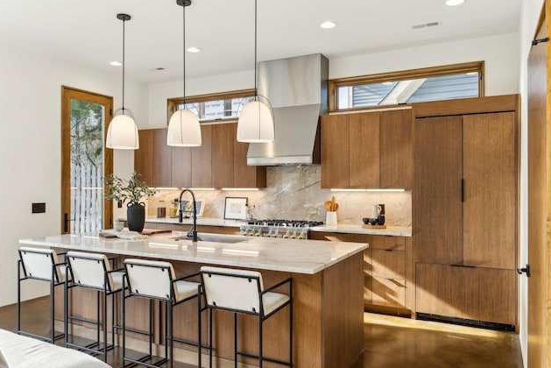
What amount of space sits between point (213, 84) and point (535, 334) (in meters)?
5.20

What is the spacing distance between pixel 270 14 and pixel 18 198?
3598 mm

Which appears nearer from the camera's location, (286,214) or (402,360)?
(402,360)

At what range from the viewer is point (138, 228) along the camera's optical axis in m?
4.02

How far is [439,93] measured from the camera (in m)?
4.91

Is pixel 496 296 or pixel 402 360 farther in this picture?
pixel 496 296

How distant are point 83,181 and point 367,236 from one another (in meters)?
3.82

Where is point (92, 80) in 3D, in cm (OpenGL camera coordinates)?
(-254, 144, -585)

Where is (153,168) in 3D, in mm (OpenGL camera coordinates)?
(-1858, 234, -6436)

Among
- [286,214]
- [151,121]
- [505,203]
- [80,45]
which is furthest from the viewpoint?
[151,121]

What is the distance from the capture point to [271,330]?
2938 mm

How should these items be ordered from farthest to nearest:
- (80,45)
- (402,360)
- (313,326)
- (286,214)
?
(286,214) > (80,45) > (402,360) > (313,326)

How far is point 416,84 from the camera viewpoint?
16.5 feet

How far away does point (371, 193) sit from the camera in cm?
523

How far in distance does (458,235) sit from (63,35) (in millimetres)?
4602

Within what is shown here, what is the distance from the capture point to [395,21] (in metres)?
4.18

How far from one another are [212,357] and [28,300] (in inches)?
121

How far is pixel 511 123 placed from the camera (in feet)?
13.1

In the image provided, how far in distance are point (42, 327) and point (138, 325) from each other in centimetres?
122

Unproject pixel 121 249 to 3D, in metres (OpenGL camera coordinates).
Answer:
(-1.18, -0.50, -3.22)

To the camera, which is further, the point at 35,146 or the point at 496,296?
the point at 35,146

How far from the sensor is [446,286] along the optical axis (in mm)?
4207

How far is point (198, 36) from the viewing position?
4.59 meters
